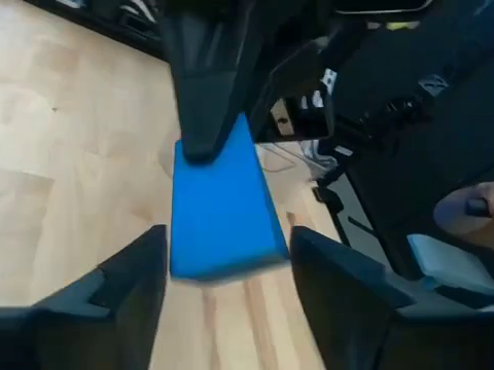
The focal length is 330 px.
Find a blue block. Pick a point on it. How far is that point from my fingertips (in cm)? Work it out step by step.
Where the fingertips would meet: pixel (229, 247), depth ~ 11.0 cm
Blue block: pixel (228, 243), depth ~ 9.3 cm
Forward = object depth - fingertip depth = 9.3 - 11.0 = -1.7 cm
Right of the fingertips ~ -0.2 cm
Down from the fingertips ~ -0.4 cm
Total distance = sqrt(forward**2 + right**2 + down**2) = sqrt((-1.7)**2 + (-0.2)**2 + (-0.4)**2) = 1.8 cm
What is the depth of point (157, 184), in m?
0.354
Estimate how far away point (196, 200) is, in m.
0.108
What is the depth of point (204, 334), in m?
0.274
